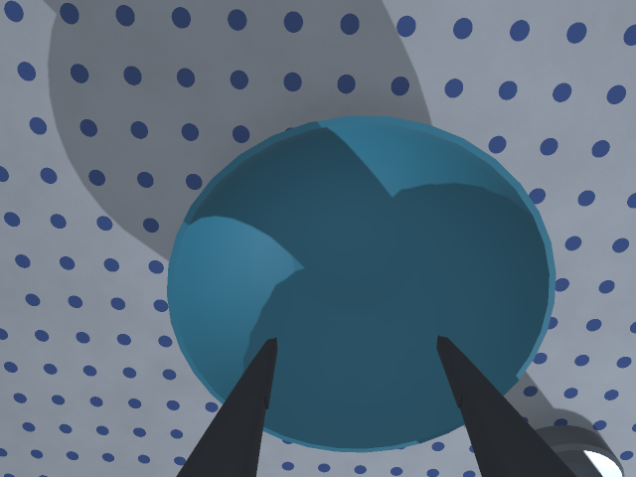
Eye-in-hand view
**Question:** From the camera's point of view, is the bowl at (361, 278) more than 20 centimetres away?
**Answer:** Yes

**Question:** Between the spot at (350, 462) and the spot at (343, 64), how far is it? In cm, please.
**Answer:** 30.0 centimetres

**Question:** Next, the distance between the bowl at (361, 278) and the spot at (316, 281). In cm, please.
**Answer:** 2.9 centimetres

